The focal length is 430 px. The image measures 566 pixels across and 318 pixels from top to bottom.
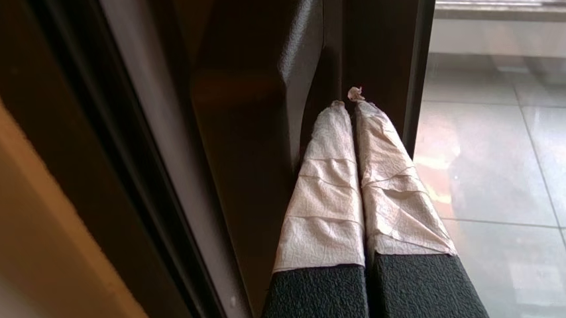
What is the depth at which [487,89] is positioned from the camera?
64.39 inches

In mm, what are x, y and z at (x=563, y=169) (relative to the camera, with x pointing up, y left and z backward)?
(-35, -933, -1363)

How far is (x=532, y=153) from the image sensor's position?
142.2 centimetres

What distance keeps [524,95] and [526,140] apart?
23.4 cm

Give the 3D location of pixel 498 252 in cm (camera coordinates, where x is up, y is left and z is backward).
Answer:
(-27.4, -63.4, -122.9)

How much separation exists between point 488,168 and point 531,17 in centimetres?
58.9

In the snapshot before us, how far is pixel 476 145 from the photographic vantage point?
58.08 inches

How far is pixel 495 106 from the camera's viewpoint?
1576mm

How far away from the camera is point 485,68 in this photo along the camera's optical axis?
166.6 centimetres

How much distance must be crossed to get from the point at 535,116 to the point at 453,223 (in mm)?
583

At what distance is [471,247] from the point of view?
125.3 centimetres

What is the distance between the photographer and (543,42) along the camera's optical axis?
152.5cm

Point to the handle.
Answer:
(301, 55)

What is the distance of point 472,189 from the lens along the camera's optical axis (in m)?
1.371

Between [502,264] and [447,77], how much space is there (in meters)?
0.817

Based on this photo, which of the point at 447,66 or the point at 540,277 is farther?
the point at 447,66
